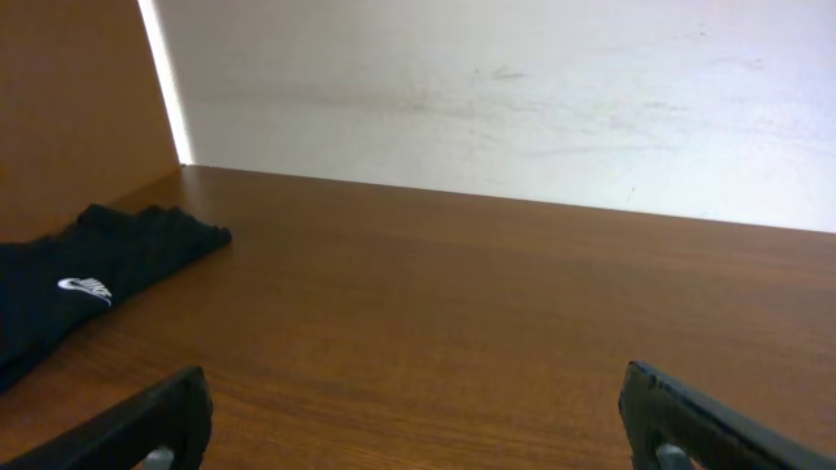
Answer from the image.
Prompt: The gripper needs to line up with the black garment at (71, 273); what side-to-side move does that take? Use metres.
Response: It's 0.316 metres to the left.

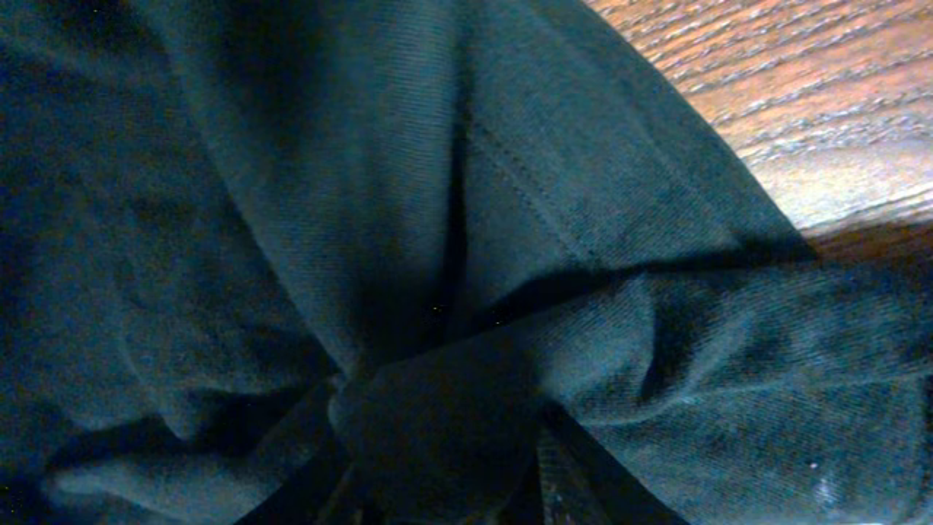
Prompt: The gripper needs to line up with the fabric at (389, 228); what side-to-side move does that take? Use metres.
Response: It's 0.014 metres to the left.

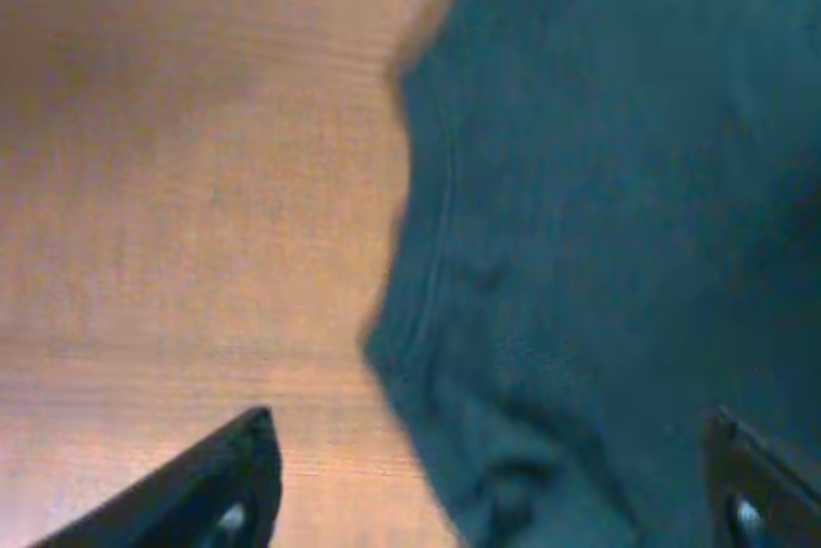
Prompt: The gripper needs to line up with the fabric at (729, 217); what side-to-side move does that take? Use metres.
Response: It's 0.126 metres to the right.

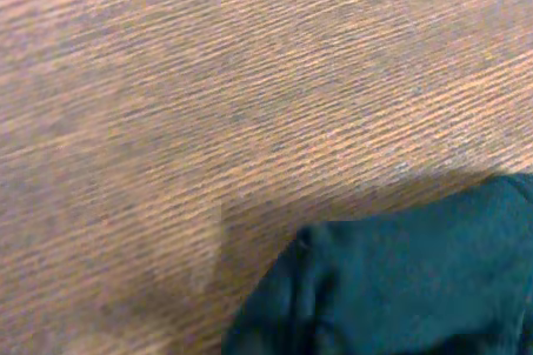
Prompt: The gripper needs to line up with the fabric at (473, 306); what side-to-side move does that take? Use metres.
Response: It's 0.052 metres to the right.

